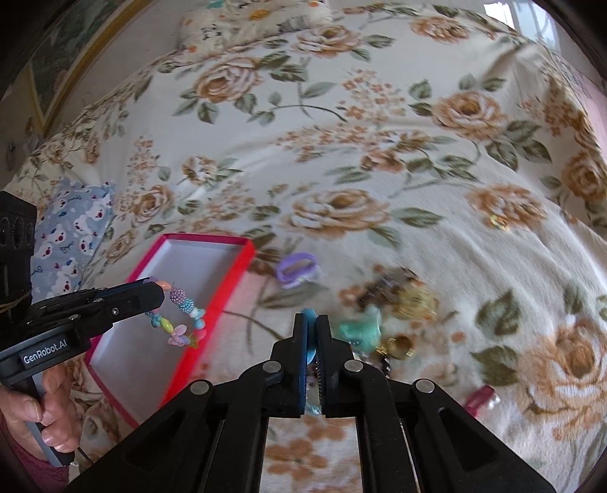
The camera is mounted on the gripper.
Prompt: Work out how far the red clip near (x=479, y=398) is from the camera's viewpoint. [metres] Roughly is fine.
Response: 0.12m

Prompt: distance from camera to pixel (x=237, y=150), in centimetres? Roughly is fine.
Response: 51cm

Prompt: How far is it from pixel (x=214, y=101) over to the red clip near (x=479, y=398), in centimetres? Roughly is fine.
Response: 70cm

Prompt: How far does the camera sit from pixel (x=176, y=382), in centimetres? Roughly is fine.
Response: 19cm

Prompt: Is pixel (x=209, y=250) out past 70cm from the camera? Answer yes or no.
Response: No

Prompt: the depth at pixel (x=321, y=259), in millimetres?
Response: 284mm

